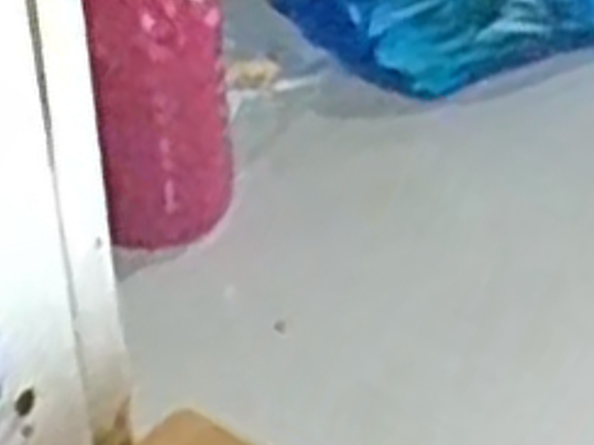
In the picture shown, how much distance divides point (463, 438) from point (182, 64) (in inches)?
17.13

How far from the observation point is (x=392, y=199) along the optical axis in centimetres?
182.9

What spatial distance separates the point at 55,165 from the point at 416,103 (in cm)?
135.3

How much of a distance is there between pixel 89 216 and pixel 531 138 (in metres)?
1.325

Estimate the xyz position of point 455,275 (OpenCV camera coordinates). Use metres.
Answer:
(0.155, 0.052, 1.785)

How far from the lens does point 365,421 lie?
5.580 ft

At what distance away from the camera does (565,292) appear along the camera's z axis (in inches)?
69.98

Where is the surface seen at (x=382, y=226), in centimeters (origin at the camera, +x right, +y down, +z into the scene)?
(8.5, 0.4, 180.9)

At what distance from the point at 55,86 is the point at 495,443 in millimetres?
1193

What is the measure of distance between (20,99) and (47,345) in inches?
4.01

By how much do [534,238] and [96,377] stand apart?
121.0 cm

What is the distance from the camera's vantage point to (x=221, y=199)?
176.9 cm

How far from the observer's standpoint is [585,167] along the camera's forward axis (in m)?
1.861

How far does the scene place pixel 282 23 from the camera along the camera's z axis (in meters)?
1.962

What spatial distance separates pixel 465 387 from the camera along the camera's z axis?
172.0 centimetres

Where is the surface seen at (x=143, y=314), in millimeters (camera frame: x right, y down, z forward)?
(-145, 86, 1701)

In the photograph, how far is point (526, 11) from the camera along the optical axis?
1927mm

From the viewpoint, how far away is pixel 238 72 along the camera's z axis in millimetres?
1915
